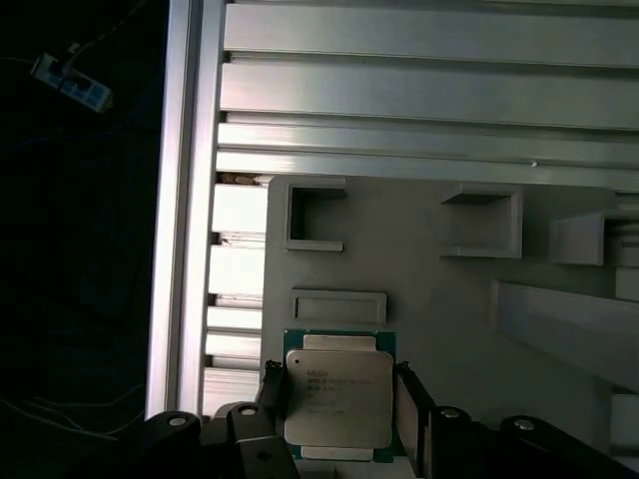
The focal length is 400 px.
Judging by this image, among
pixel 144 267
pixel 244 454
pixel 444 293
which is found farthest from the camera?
pixel 144 267

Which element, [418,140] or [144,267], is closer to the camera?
[418,140]

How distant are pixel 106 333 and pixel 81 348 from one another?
3.40 inches

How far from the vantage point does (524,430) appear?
0.102 meters

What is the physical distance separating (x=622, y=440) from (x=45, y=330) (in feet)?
4.293

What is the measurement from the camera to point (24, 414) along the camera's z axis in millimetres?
1131

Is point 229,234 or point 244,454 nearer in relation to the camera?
point 244,454

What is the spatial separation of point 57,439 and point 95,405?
0.510 feet

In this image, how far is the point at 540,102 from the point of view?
0.819 feet

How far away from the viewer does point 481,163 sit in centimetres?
25.1

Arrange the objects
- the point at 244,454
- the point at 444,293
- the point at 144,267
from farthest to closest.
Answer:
the point at 144,267, the point at 444,293, the point at 244,454

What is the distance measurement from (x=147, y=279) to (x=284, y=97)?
984 millimetres

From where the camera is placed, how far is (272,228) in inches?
9.84

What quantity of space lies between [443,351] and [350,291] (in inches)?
2.69

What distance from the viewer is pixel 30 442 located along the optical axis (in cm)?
113.4

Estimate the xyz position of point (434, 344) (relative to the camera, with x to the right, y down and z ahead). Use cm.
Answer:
(7.3, 6.1, 24.4)

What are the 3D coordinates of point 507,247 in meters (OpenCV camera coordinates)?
(0.102, 0.001, 0.211)

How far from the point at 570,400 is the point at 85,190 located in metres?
1.214

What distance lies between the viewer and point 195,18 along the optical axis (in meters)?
0.260

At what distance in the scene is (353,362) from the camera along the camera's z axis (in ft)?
0.502

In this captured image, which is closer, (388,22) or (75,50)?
(388,22)

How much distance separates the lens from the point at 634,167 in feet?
0.814

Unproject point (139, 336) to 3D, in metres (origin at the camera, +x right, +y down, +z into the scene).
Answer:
(-0.502, 0.253, 1.109)
